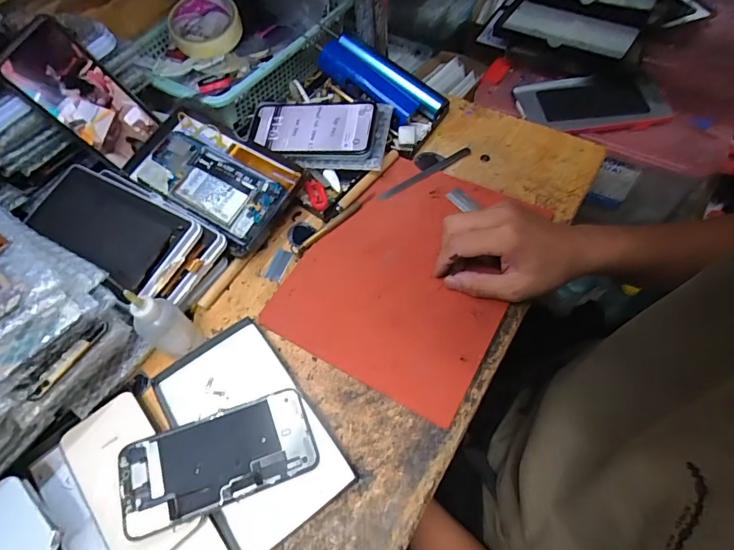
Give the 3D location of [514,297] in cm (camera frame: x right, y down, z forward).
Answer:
(13.2, 2.0, 39.9)

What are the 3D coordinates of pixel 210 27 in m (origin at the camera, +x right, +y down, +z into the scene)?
(-0.214, -0.338, 0.609)

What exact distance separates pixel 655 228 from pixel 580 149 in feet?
0.530

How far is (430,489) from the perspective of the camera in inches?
13.66

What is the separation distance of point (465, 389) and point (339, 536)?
0.151 metres

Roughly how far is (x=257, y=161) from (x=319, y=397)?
0.258m

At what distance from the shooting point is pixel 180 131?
0.496 metres

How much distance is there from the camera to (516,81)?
2.127 ft

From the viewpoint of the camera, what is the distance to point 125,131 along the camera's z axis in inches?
18.86

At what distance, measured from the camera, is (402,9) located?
2.922ft

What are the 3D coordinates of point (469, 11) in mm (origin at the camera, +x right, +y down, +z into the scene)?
(198, -512, 867)

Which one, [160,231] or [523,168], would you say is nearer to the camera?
[160,231]

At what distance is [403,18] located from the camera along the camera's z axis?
887 mm

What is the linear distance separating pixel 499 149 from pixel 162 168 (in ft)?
1.238

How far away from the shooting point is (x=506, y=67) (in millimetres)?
645

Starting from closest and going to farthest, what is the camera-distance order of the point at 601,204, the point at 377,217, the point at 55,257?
the point at 55,257, the point at 377,217, the point at 601,204

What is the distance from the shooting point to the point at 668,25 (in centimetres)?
65.4

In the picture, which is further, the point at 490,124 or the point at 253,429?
the point at 490,124

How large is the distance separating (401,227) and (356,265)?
0.067m

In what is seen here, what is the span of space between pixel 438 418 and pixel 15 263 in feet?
1.102

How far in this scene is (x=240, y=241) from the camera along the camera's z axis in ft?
1.447

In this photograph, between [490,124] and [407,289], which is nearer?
[407,289]

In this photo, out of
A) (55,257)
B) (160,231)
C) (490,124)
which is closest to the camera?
(55,257)
